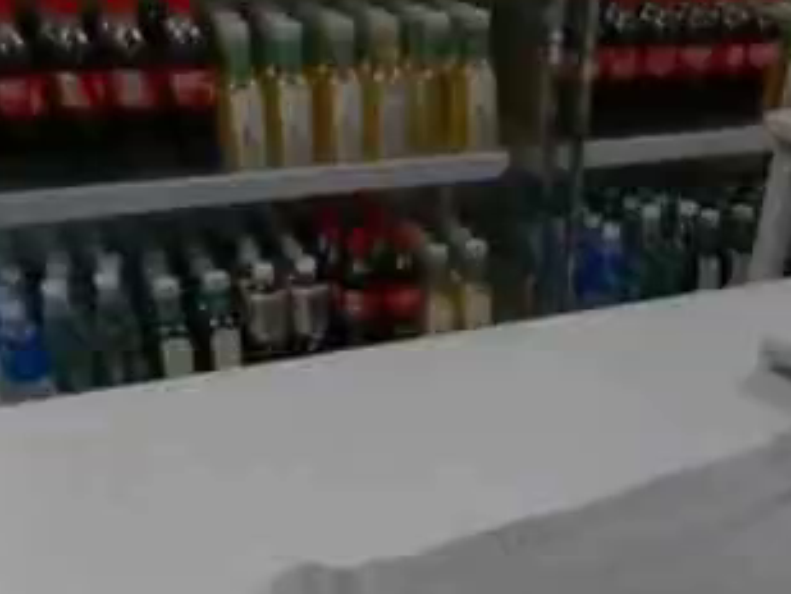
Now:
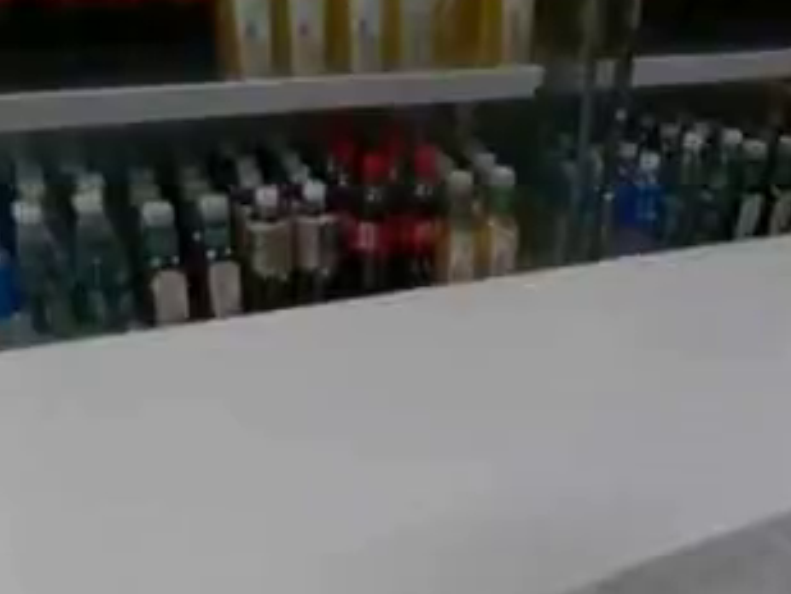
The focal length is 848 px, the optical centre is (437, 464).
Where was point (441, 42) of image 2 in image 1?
[415, 135]
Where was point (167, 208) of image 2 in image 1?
[176, 283]
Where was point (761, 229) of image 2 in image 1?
[719, 284]
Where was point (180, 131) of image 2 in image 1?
[188, 218]
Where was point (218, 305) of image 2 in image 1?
[221, 365]
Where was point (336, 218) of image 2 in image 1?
[326, 288]
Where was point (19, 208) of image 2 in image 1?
[47, 286]
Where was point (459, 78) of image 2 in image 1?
[431, 164]
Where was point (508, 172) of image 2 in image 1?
[480, 244]
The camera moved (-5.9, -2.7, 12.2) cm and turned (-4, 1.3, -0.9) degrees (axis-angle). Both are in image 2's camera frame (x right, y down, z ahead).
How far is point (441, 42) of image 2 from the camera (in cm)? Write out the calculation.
In image 1: (415, 135)
Lens distortion: small
With the camera's turn undone = (415, 135) rotated by (4, -1.3, 0.9) degrees = (401, 64)
Parallax in x = 401 - 441 = -40 px
Pixels from centre = 401 - 437 = -36 px
Depth = (focal length · move right - pixels from centre · move ahead) / parallax = (848 · (-5.9) - (-36) · 12.2) / (-40) = (-5003.2 - (-439.2)) / (-40) = -4564 / (-40) = 114.1 cm
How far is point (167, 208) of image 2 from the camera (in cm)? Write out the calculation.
In image 1: (176, 283)
Lens distortion: small
With the camera's turn undone = (176, 283) rotated by (4, -1.3, 0.9) degrees = (153, 214)
Parallax in x = 153 - 167 = -14 px
Pixels from centre = 153 - 437 = -284 px
Depth = (focal length · move right - pixels from centre · move ahead) / parallax = (848 · (-5.9) - (-284) · 12.2) / (-14) = (-5003.2 - (-3464.8)) / (-14) = -1538.4 / (-14) = 109.9 cm
